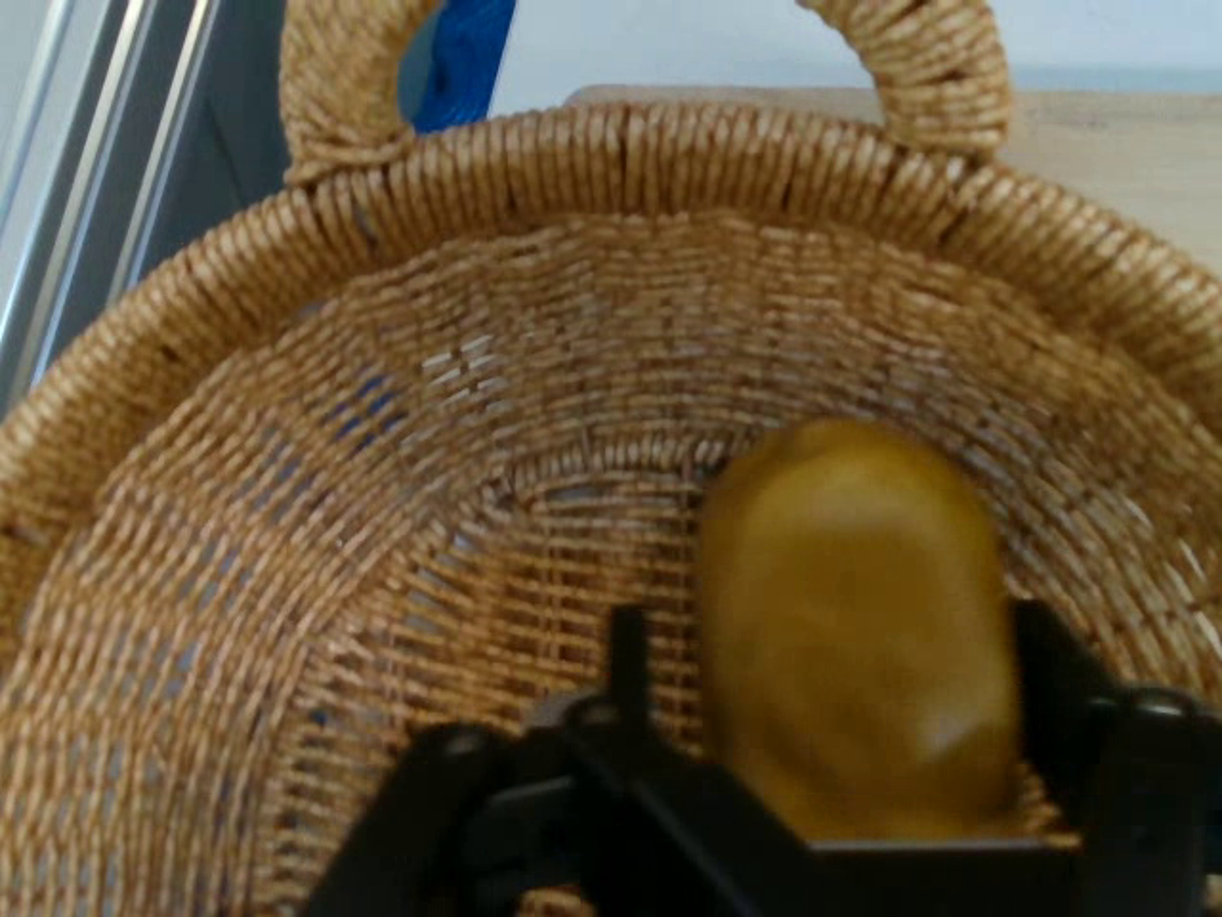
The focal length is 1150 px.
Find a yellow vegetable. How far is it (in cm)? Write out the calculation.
Location: (860, 667)
Opposite edges: (702, 637), (1011, 625)
Apparent span = sqrt((1011 - 702)^2 + (637 - 625)^2) = 309 px
Physical span: about 5.1 cm
Distance from the camera = focal length * physical span / apparent span = 1150 * 5.1 / 309 = 19.0 cm
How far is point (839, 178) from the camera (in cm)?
17.9
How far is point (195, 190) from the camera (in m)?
0.381
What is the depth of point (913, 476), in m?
0.189
